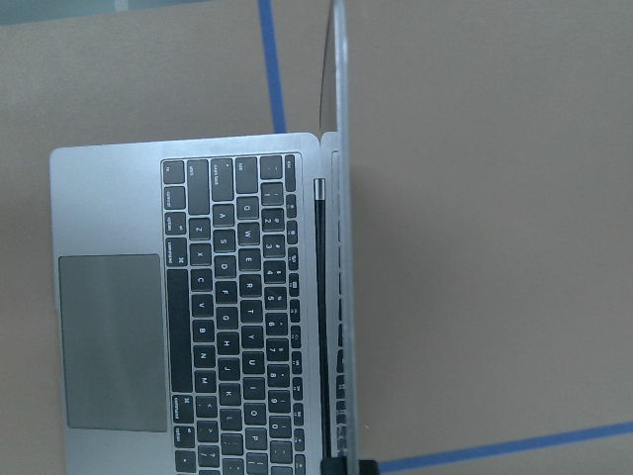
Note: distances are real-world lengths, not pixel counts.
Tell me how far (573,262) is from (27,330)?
0.447m

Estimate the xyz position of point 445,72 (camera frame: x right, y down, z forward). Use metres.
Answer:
(0.105, -0.136, 0.375)

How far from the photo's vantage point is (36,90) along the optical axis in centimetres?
36.1

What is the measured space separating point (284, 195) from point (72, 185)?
16.3 centimetres

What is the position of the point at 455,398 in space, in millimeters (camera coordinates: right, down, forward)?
(116, 133, 385)

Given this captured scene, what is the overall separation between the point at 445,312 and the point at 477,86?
0.188 metres

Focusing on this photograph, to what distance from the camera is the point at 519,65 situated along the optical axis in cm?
37.6

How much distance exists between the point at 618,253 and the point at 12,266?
19.40 inches

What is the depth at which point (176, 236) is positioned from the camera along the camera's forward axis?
34.9 centimetres

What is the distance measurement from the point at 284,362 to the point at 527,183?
9.68 inches

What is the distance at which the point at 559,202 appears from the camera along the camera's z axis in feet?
1.252

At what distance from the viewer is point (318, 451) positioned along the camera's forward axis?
35.4 centimetres

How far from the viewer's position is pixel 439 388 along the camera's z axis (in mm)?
384

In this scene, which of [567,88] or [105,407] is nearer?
[105,407]

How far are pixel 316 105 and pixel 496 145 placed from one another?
151 mm

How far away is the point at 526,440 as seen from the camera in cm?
38.7

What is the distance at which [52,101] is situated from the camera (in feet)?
1.187

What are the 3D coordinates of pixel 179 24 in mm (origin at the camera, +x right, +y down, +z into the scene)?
(-109, -172, 366)

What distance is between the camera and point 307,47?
37.1cm
